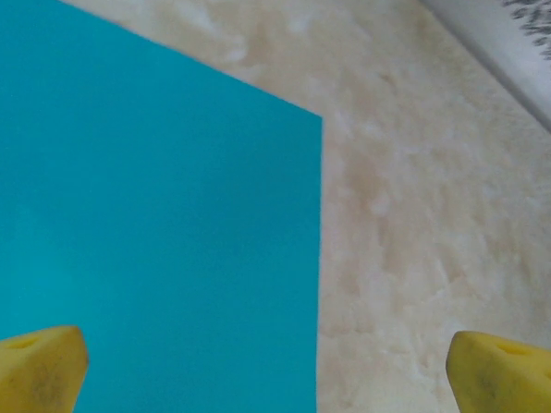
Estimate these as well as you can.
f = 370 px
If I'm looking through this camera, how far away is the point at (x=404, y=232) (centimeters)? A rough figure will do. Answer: 28
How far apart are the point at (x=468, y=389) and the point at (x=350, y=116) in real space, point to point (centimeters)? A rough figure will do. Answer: 21
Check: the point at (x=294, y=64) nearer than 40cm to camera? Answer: yes
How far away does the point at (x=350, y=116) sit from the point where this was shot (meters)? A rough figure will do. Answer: 0.26
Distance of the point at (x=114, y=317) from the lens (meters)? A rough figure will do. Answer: 0.15
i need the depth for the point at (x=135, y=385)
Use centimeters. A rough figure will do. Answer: 15
